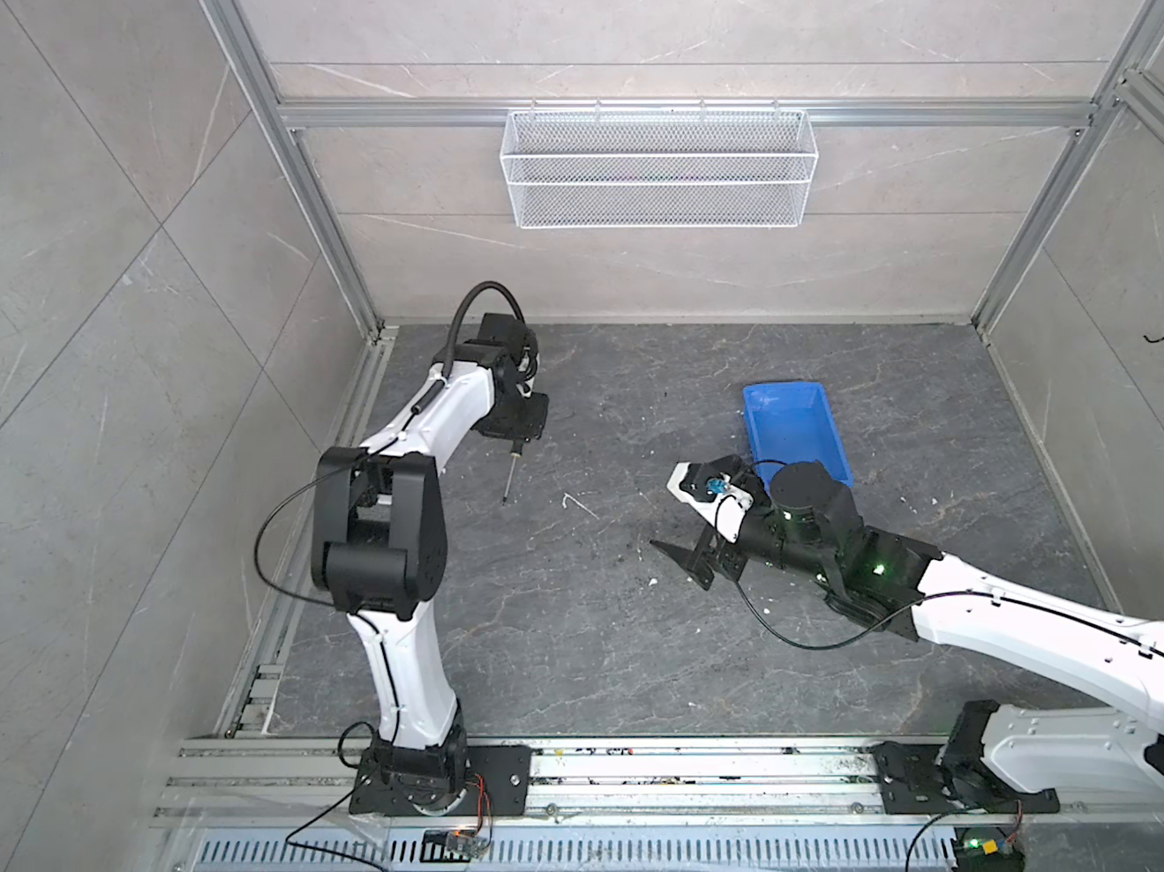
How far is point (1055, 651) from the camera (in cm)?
47.6
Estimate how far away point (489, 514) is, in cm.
97.8
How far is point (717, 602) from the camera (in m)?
0.892
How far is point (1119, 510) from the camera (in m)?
0.937
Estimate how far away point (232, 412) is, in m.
0.871
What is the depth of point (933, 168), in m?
1.030
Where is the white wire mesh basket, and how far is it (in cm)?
(702, 177), 90.1 cm
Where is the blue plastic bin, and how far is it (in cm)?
(794, 423), 107.6 cm
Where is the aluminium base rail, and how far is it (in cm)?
(221, 781), 76.5 cm
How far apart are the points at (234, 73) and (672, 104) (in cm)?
59.7
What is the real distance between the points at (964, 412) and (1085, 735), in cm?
65.2
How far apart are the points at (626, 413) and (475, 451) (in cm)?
25.7
